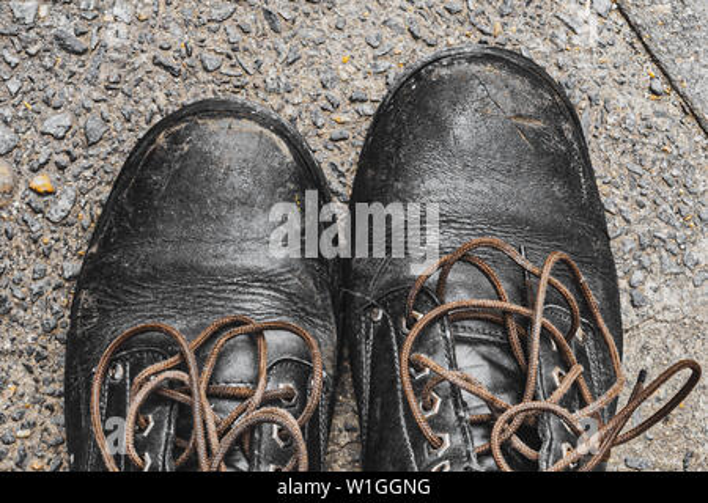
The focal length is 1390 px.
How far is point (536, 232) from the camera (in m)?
0.537
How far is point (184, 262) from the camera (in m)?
0.538
